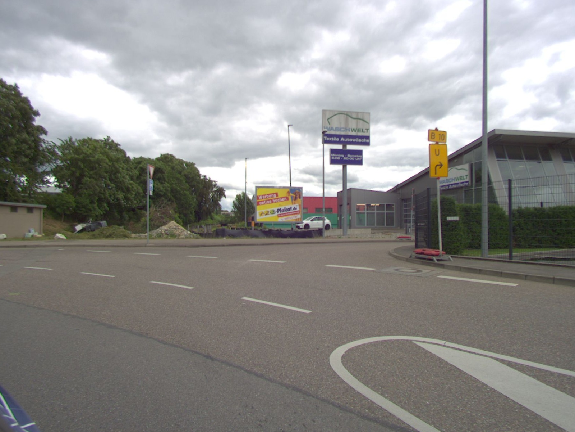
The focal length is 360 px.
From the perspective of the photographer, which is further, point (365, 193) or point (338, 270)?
point (365, 193)

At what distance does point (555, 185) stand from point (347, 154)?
2156cm

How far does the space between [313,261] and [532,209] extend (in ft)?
37.1

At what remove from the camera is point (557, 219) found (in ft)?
52.1

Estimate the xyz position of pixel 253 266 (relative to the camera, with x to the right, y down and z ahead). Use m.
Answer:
(-0.97, 1.41, 10.22)

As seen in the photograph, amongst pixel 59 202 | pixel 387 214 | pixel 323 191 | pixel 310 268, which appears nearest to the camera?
pixel 310 268

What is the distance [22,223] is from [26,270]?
27060mm

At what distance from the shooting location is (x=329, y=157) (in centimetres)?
2820

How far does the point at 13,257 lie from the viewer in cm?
1448

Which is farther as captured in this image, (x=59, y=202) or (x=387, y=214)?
(x=387, y=214)

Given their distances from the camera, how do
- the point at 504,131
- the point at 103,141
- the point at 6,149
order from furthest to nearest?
the point at 103,141 > the point at 6,149 > the point at 504,131

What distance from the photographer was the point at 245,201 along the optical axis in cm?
6384

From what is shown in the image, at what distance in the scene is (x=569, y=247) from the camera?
15772mm

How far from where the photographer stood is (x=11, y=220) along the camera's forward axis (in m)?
30.8

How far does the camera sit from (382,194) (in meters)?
50.4

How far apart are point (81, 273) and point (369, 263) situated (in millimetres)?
7911

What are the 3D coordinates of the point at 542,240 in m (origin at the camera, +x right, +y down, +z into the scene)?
(11.10, 1.02, 15.74)

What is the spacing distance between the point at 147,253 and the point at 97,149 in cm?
5051

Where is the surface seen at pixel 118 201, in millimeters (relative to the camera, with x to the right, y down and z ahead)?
(-27421, -2368, 57902)

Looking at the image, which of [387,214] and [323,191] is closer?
[323,191]

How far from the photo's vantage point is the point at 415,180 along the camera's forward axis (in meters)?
46.9

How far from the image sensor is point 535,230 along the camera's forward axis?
15.7m

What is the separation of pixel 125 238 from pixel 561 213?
24632 millimetres
